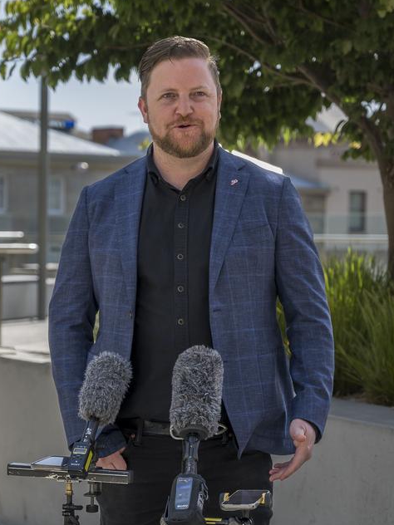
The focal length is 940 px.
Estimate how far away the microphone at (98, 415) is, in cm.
233.0
